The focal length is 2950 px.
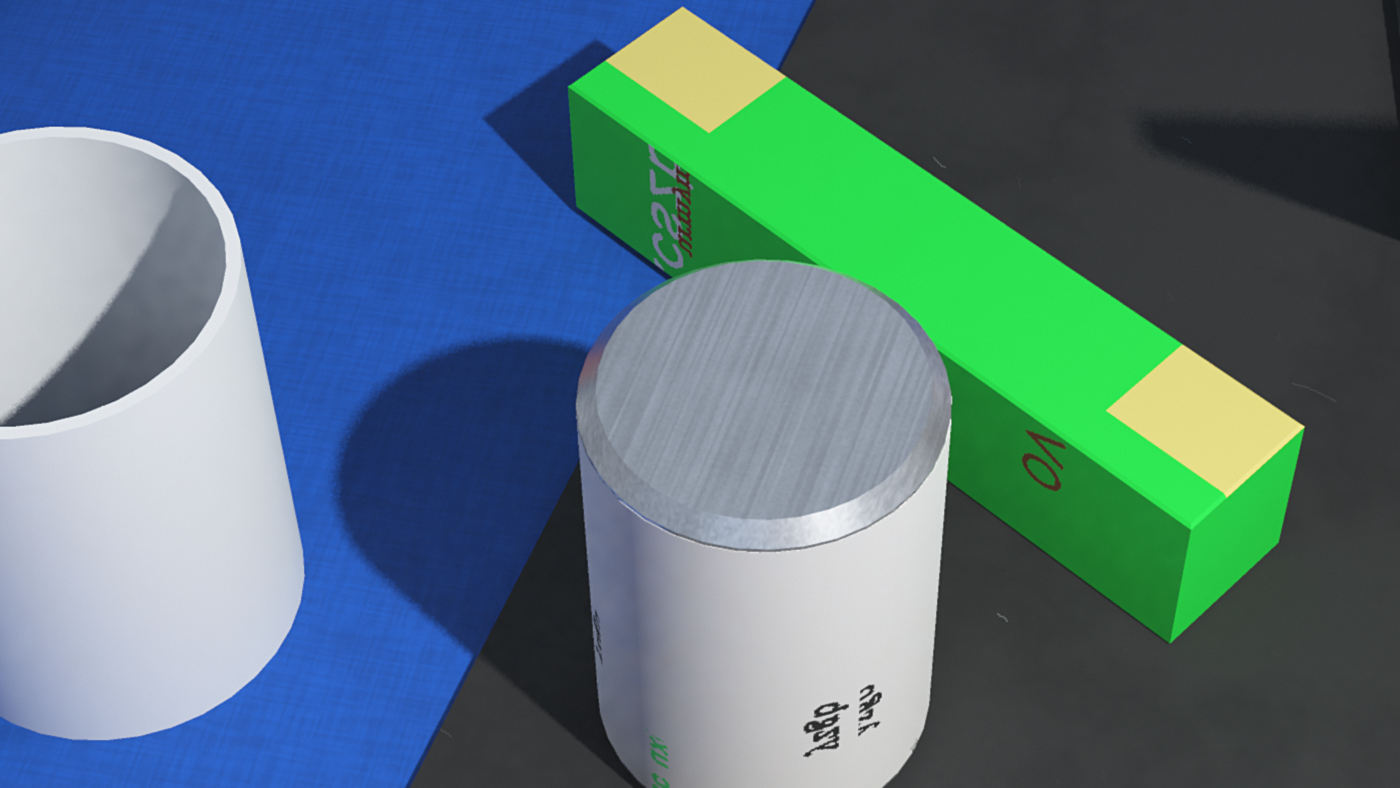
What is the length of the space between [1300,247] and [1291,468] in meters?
0.10

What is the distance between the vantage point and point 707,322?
23.18 inches

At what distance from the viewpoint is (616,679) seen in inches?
24.49

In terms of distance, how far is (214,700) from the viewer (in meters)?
0.67

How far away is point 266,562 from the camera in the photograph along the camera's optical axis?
0.66m

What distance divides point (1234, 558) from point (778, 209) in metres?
0.13

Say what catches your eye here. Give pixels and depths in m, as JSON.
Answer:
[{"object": "box", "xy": [1000, 313], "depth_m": 0.675}]

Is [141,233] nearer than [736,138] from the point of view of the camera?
Yes

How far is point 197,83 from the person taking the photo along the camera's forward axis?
2.609 ft

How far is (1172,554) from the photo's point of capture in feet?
2.12

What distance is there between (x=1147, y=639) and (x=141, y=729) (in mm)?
228

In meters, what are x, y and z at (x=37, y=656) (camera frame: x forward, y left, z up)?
(0.638, 0.143, -0.057)

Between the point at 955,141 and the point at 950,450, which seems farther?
the point at 955,141

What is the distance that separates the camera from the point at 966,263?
2.248ft

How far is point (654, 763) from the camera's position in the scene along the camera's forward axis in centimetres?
63.1

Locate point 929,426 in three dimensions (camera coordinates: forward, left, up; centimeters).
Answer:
(57.2, -4.5, -0.6)

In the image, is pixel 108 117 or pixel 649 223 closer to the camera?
pixel 649 223

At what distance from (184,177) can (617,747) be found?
0.15 m
